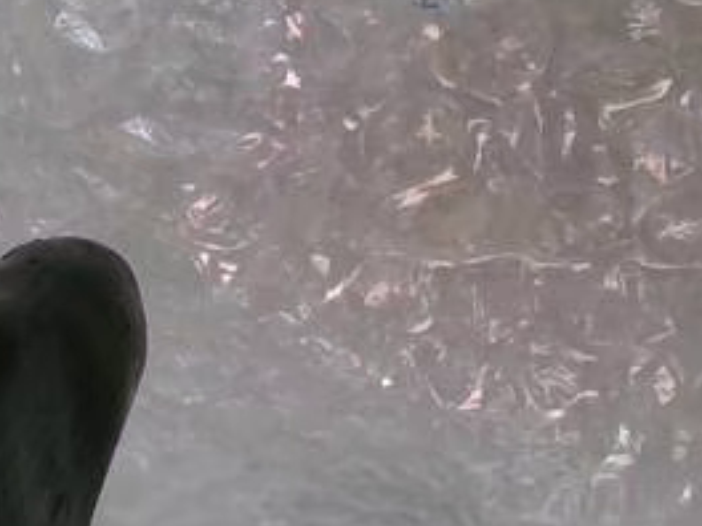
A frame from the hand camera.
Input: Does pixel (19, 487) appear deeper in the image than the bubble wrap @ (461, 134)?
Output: no
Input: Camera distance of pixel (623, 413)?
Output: 137 mm
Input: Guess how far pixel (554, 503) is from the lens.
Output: 147 mm
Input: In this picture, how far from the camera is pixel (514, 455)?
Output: 144 mm
